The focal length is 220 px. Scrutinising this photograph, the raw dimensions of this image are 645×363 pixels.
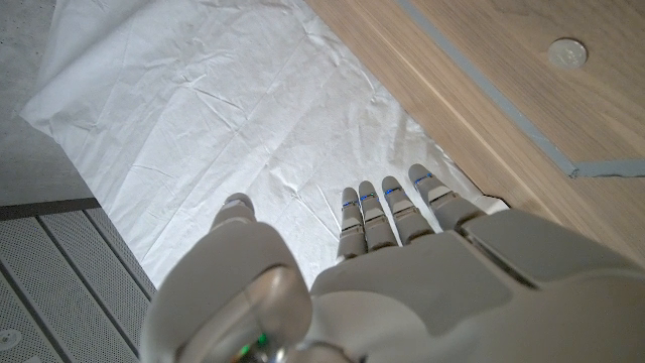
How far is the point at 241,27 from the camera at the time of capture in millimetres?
570

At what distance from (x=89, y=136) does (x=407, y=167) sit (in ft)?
3.197

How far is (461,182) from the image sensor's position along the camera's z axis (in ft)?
1.639

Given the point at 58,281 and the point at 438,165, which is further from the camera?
the point at 58,281

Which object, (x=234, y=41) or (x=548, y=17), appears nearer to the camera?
(x=548, y=17)

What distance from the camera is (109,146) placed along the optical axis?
699 mm

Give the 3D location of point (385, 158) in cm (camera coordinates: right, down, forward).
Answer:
(14.6, -7.3, 52.6)

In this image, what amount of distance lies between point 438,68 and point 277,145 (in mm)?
389

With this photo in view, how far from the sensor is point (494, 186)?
42.0 cm

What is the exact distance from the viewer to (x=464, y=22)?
0.213m

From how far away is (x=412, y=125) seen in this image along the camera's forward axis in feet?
1.697

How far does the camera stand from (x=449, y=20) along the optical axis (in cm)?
22.4

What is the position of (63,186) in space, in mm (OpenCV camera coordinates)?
(-1459, -35, 1255)

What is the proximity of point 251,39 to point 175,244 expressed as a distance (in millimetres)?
560

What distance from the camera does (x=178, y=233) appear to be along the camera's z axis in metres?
0.645

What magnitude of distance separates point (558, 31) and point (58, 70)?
115.7cm

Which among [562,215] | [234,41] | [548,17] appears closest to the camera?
[548,17]

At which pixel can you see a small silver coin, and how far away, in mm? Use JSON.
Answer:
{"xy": [566, 52], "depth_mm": 159}
